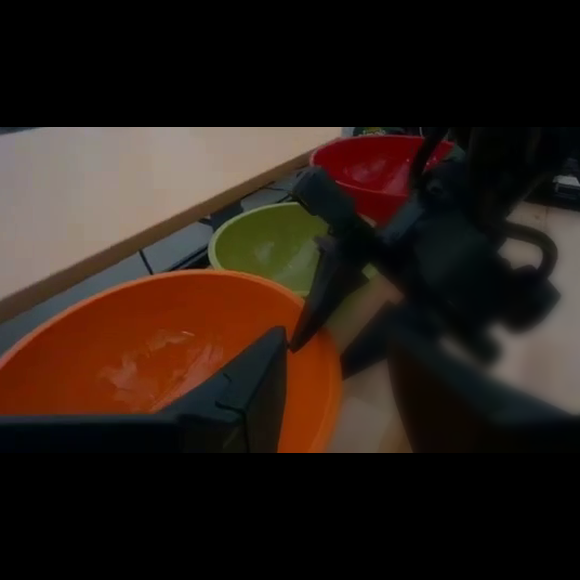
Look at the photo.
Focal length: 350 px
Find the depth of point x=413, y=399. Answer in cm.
It's roughly 8.4 cm from the lens.
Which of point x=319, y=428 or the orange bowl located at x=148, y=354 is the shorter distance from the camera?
The nearer one is point x=319, y=428.
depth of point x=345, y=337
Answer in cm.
It's 36.8 cm away.
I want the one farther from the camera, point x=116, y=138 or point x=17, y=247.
Farther: point x=116, y=138
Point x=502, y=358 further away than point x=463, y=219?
yes
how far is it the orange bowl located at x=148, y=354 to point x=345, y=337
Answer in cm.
That's roughly 18.9 cm.
